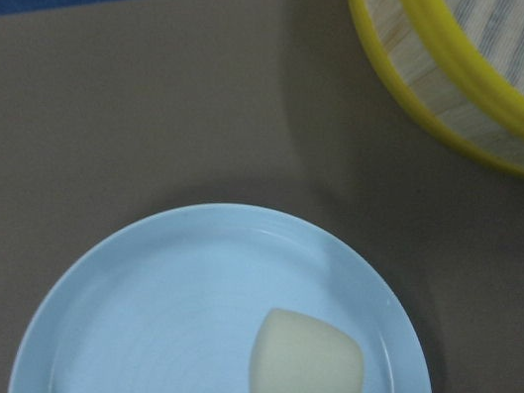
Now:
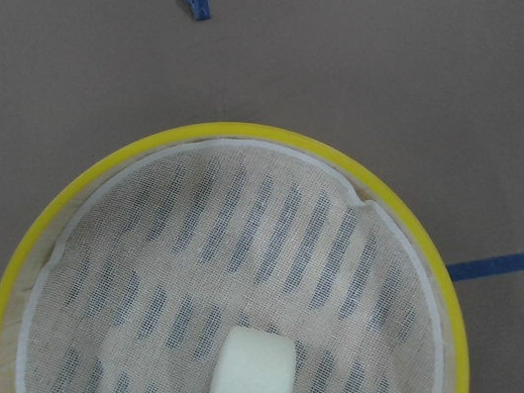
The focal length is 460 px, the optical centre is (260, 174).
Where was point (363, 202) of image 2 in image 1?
out of view
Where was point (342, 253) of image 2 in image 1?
out of view
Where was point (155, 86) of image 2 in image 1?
out of view
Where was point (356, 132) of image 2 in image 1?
out of view
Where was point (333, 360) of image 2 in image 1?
out of view
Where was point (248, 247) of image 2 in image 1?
out of view
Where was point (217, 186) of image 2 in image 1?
out of view
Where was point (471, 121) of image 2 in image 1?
out of view
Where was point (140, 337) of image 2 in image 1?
out of view
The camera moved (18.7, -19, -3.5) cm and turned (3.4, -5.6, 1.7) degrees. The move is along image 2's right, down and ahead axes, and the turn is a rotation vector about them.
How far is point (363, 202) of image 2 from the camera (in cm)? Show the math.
Same point in image 1: out of view, so can't triangulate
Depth by eye ≈ 23.1 cm
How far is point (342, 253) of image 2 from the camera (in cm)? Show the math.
Same point in image 1: out of view, so can't triangulate
Depth by eye ≈ 23.8 cm
